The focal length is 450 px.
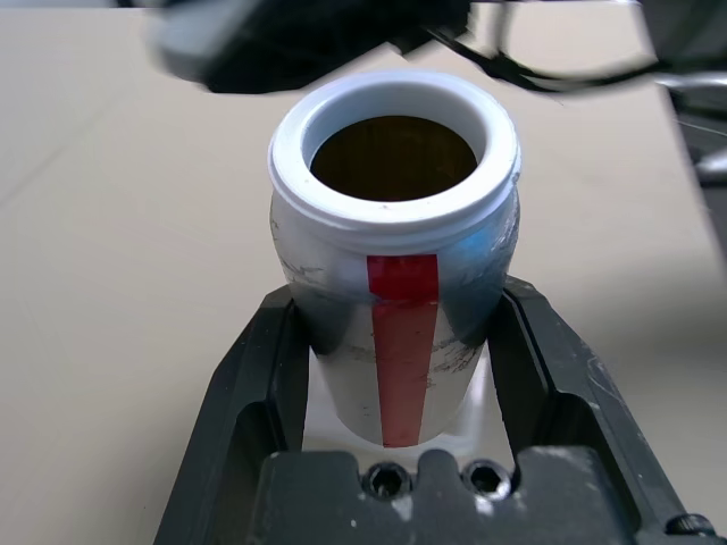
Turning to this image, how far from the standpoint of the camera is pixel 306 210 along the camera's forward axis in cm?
7.4

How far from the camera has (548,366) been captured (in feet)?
0.265

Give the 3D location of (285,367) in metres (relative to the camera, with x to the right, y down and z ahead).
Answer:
(-0.016, 0.018, 0.088)

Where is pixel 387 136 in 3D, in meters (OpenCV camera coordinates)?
(0.005, -0.030, 0.099)

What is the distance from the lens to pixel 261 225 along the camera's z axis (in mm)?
362

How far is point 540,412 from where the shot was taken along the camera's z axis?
0.079 meters

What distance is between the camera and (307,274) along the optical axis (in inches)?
3.32

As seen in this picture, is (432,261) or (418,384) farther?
(418,384)

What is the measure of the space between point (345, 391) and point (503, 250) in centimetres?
5.7

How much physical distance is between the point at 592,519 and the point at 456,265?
41 millimetres

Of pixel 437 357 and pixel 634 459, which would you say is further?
pixel 437 357

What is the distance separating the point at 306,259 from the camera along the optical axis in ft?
0.268

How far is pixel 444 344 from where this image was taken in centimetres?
9.4

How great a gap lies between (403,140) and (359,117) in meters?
0.011

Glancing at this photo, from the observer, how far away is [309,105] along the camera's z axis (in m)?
0.089

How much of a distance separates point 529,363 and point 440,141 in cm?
4.9

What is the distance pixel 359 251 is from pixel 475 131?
35 millimetres

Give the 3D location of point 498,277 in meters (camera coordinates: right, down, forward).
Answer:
(0.026, 0.000, 0.089)

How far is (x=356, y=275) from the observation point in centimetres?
7.8

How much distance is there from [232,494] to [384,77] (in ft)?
0.263

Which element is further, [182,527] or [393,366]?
[393,366]
